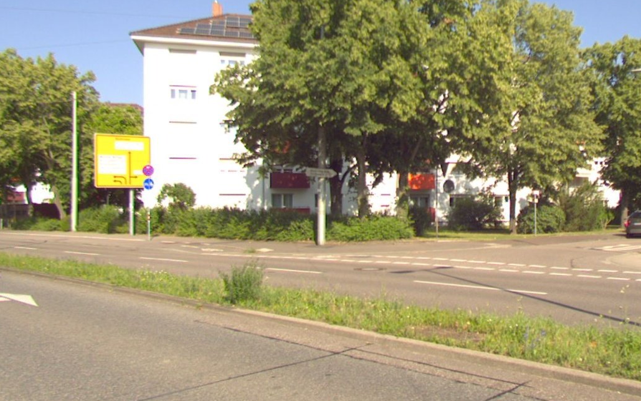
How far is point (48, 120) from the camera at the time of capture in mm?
50014

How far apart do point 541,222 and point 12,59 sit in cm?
4192

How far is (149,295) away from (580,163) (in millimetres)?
29625

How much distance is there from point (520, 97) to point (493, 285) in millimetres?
14786

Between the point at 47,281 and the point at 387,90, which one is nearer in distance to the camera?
the point at 47,281

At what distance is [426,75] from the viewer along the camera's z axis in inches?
1008

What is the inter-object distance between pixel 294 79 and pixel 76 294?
12.7 m

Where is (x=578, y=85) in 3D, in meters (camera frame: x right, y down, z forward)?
(14.07, -6.09, 32.22)

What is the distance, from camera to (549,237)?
105 feet

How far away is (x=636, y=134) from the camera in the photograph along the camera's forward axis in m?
40.7

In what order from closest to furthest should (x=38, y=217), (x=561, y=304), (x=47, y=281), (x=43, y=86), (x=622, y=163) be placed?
(x=561, y=304), (x=47, y=281), (x=622, y=163), (x=43, y=86), (x=38, y=217)

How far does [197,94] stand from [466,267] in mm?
36910

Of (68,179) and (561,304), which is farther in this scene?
(68,179)

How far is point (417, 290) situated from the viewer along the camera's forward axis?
446 inches

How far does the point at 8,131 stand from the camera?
153 ft

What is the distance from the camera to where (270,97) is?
2361cm

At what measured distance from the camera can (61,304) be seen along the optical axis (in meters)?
10.6

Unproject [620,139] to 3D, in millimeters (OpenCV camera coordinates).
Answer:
(22613, -4498, 44062)

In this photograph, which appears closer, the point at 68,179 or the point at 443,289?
the point at 443,289

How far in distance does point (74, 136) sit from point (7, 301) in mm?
38862

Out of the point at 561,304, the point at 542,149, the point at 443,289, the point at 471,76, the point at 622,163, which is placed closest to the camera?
the point at 561,304

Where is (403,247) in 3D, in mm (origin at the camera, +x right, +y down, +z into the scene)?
(3452, 1875, 25356)

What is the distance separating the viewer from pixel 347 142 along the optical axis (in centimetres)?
2809
